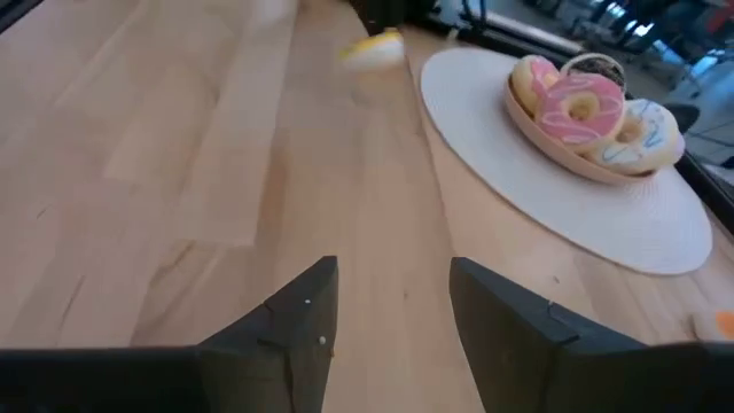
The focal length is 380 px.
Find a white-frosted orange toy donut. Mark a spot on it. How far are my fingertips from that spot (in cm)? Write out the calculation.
Where the fingertips would meet: at (400, 274), depth ~ 10.9 cm
White-frosted orange toy donut: at (646, 148), depth ~ 36.4 cm
Ahead = object depth - fingertip depth = 36.4 - 10.9 = 25.5 cm
Right of the fingertips ~ 26.6 cm
Down from the fingertips ~ -7.9 cm
Total distance = sqrt(ahead**2 + right**2 + down**2) = sqrt(25.5**2 + 26.6**2 + (-7.9)**2) = 37.7 cm
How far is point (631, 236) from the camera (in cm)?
34.9
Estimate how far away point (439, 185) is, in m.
0.310
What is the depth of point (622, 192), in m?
0.398
